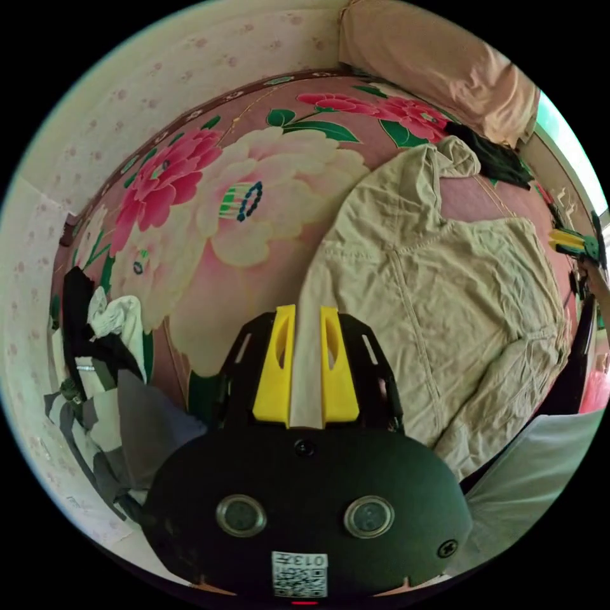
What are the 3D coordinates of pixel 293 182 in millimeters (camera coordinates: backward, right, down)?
(-314, -32, -261)

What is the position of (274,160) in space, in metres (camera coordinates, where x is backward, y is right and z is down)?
(-0.335, -0.082, -0.356)

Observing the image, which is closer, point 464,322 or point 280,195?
point 464,322

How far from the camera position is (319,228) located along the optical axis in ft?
0.941

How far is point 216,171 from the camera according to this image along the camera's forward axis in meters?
0.356

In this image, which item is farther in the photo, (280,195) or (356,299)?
(280,195)

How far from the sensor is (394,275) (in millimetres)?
242

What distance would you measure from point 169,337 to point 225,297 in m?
0.148

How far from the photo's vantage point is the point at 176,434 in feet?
0.582

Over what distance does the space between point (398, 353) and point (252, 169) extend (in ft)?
1.594

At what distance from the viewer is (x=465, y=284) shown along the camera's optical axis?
23.1cm

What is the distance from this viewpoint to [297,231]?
0.953ft

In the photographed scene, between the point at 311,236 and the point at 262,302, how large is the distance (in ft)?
0.447

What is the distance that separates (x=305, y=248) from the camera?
283 mm

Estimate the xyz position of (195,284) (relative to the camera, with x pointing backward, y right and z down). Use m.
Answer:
(-0.297, -0.215, -0.047)

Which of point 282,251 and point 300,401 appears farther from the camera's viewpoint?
point 282,251

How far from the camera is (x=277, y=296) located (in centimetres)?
27.3

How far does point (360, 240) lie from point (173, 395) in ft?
1.400

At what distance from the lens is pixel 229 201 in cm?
32.6

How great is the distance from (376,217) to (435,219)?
0.337 ft

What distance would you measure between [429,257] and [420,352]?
0.147 meters
